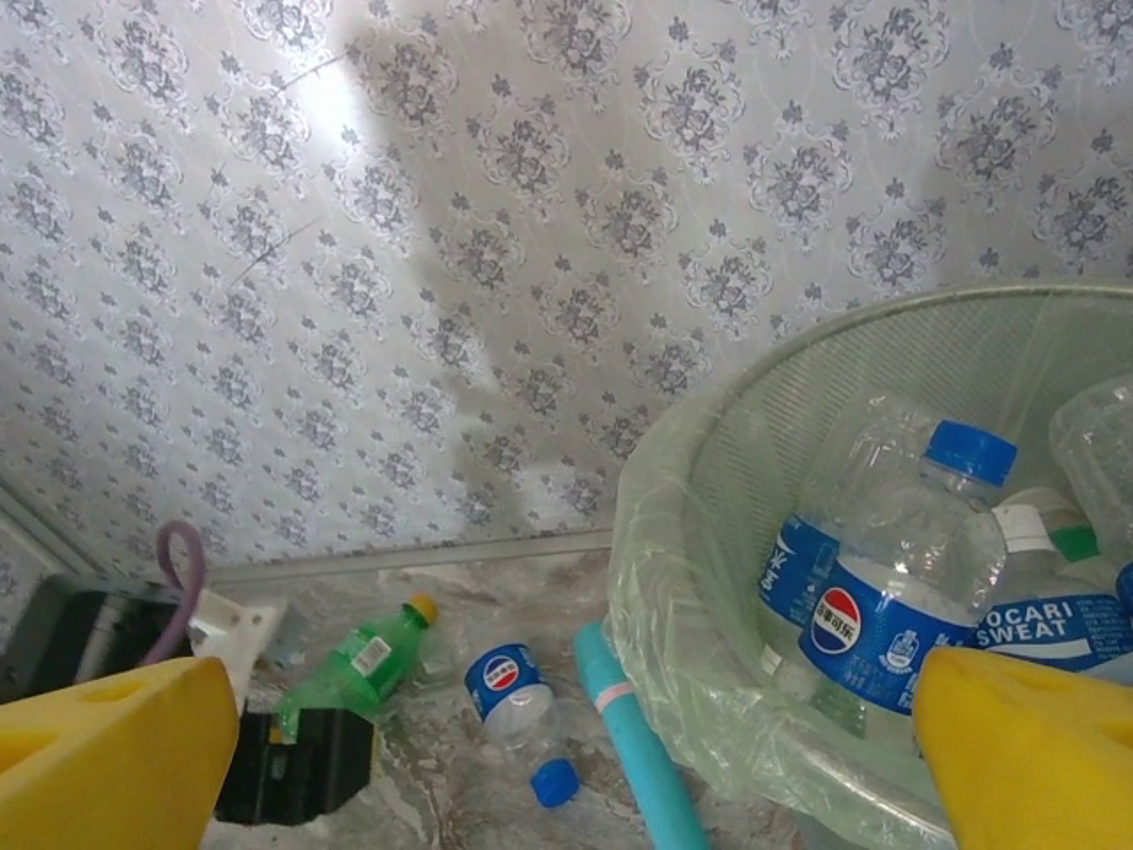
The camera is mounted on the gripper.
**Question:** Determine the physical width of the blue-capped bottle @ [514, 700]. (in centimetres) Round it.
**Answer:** 5 centimetres

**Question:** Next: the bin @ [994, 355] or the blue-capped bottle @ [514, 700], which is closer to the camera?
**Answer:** the bin

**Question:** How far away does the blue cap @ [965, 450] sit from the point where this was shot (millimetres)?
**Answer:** 268 millimetres

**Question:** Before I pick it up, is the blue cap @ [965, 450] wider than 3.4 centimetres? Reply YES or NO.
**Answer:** NO

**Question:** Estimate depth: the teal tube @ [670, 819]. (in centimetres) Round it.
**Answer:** 43 centimetres

